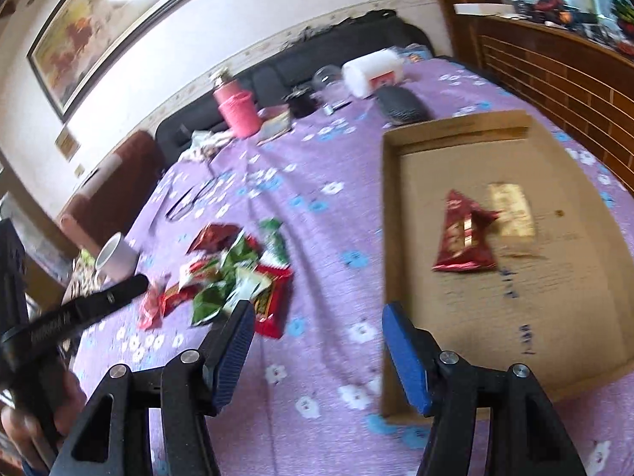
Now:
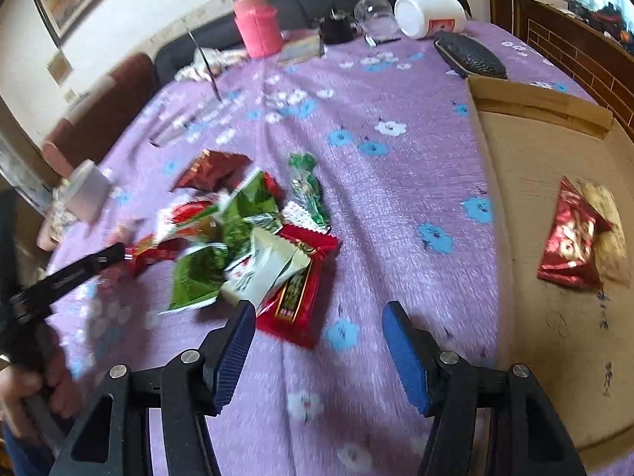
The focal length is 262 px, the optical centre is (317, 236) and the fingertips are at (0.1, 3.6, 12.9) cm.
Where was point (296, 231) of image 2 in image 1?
[267, 267]
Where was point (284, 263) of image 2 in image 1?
[255, 285]
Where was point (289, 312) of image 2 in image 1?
[261, 314]
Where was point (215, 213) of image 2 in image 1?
[217, 263]
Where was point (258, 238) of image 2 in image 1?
[241, 272]
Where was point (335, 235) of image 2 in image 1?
[291, 267]
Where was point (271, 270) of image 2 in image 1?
[248, 290]
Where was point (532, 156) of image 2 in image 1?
[439, 180]
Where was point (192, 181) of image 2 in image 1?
[201, 245]
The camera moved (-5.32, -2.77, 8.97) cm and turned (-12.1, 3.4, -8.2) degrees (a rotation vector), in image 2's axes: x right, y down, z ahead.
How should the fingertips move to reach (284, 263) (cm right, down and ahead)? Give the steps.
In image 1: (255, 285)
Lens distortion: small
Corrected for the turn = (255, 285) rotated by (12.1, -3.4, 8.2) degrees = (237, 219)
Shift in x = 237 − 284 = -47 px
Pixels from centre = 237 − 317 = -80 px
Depth = (focal length × move right − pixels from centre × move ahead) / shift = (262 × (-5.32) − (-80) × 8.97) / (-47) = (-1393.84 − (-717.6)) / (-47) = -676.24 / (-47) = 14.4 cm
Right of the camera = (x − centre x) × depth / focal length = (284 − 317) × 14.4 / 262 = -1.8 cm
Down from the camera = (y − centre y) × depth / focal length = (263 − 236) × 14.4 / 262 = 1.5 cm
Offset = (right, down, depth) − fingertips = (-1.8, 1.5, 14.4) − (0.1, 3.6, 12.9) = (-1.9, -2.1, 1.5) cm
Would the fingertips close on that exact spot? no
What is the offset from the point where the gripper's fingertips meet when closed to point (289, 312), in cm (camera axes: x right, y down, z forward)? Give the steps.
In image 1: (261, 314)
Lens distortion: small
Corrected for the turn = (261, 314) rotated by (12.1, -3.4, 8.2) degrees = (240, 248)
Shift in y = 248 − 312 = -64 px
Pixels from centre = 248 − 236 = 12 px
Depth = (focal length × move down − pixels from centre × move ahead) / shift = (262 × (-2.77) − 12 × 8.97) / (-64) = (-725.74 − 107.64) / (-64) = -833.38 / (-64) = 13.0 cm
Right of the camera = (x − centre x) × depth / focal length = (289 − 317) × 13.0 / 262 = -1.4 cm
Down from the camera = (y − centre y) × depth / focal length = (312 − 236) × 13.0 / 262 = 3.8 cm
Offset = (right, down, depth) − fingertips = (-1.4, 3.8, 13.0) − (0.1, 3.6, 12.9) = (-1.5, 0.2, 0.1) cm
Would the fingertips close on that exact spot? yes
